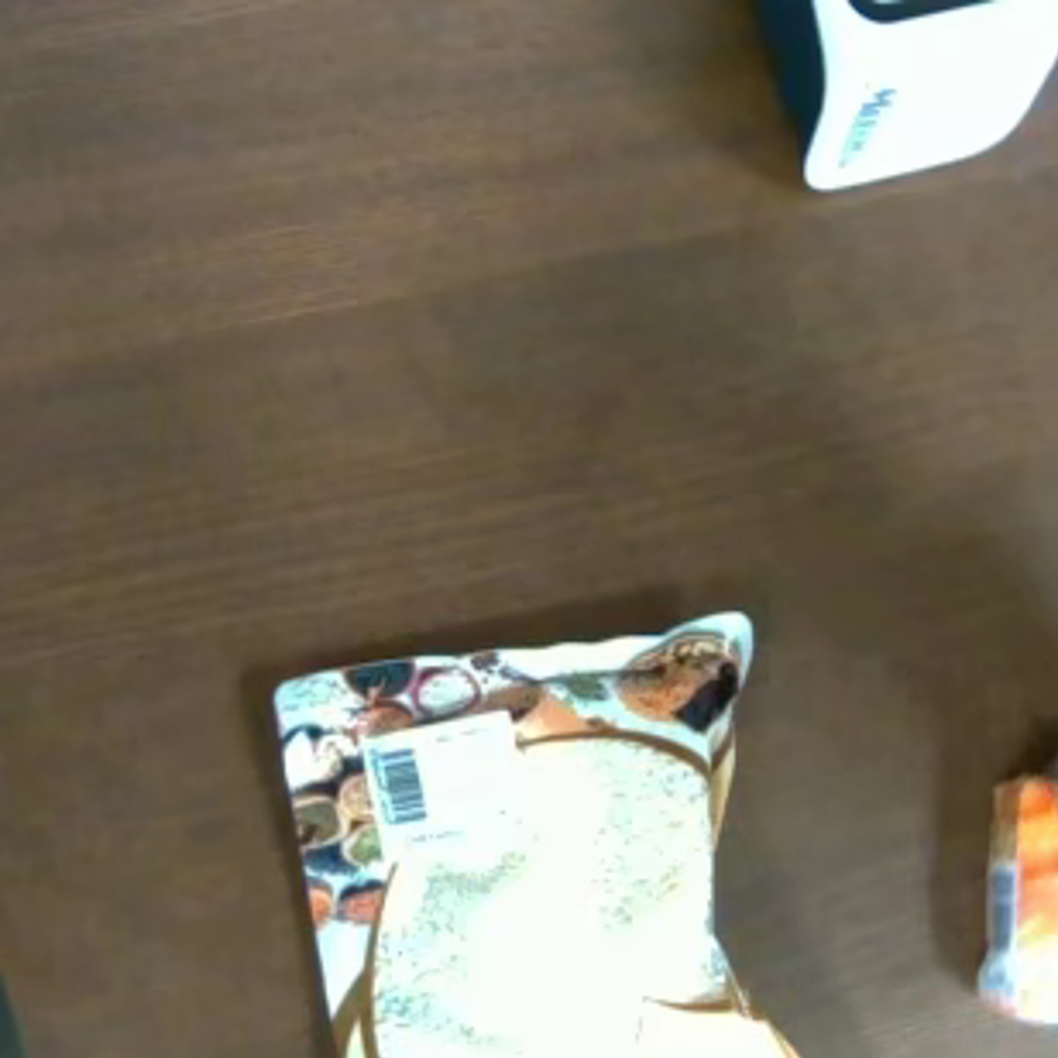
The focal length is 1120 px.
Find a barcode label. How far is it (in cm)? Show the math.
Pixel: (434, 767)
Endpoints: (376, 805), (514, 778)
Size in pixels = sqrt((514 - 376)**2 + (805 - 778)**2) = 141 px
Real size ~ 4.5 cm
Depth = focal length * real size / size in pixels = 1120 * 4.5 / 141 = 35.7 cm
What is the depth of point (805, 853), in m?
0.378
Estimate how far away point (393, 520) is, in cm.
38.3
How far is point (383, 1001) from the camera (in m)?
0.349
